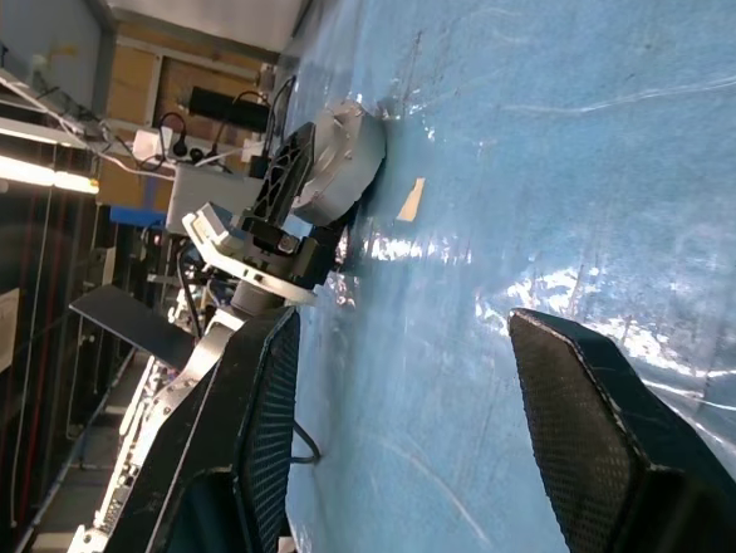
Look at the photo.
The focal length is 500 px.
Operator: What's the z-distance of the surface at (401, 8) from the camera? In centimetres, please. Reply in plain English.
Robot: Somewhere near 36 centimetres.
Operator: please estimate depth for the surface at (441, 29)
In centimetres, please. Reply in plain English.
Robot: I'd say 28 centimetres.
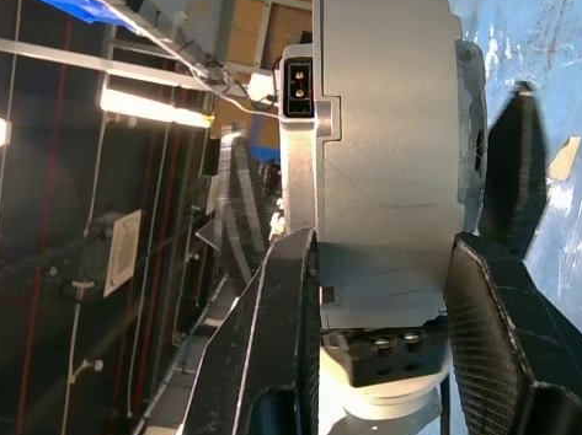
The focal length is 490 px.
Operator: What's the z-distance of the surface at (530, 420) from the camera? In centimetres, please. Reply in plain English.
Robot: Somewhere near 6 centimetres.
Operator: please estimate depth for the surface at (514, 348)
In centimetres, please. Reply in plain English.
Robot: I'd say 6 centimetres.
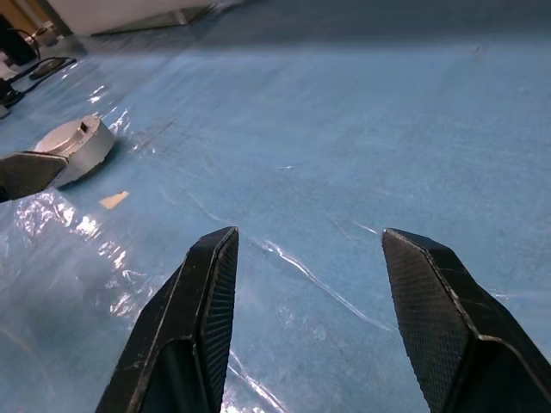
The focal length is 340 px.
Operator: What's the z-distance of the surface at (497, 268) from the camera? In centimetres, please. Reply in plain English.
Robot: Somewhere near 16 centimetres.
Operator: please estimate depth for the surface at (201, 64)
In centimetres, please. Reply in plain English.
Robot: I'd say 50 centimetres.
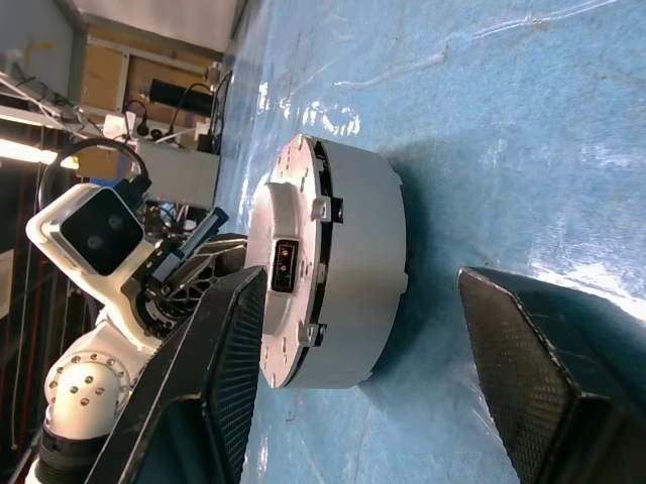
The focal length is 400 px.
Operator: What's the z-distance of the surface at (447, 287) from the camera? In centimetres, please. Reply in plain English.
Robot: Somewhere near 12 centimetres.
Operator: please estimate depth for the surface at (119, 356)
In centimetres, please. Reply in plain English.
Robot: I'd say 28 centimetres.
